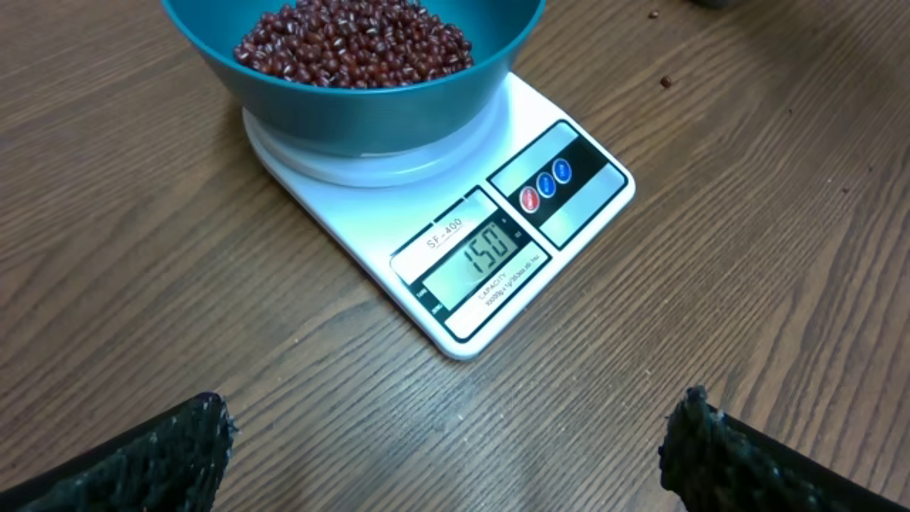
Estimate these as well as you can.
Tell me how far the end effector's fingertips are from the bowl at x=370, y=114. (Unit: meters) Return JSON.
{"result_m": 0.126}
